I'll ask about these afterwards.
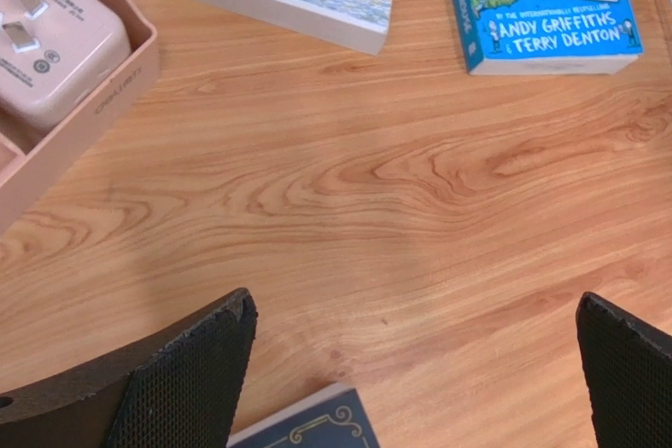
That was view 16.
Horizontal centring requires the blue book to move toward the left.
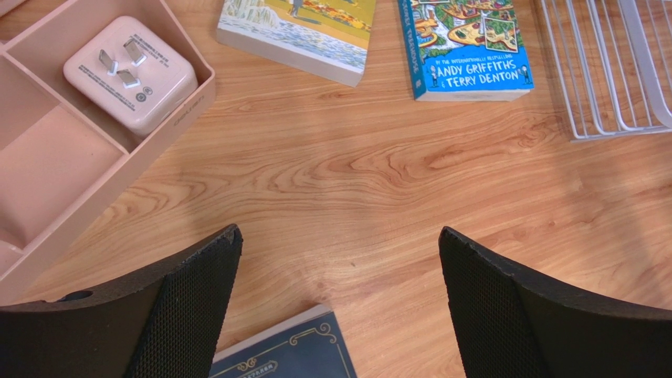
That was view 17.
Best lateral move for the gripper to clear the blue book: left.
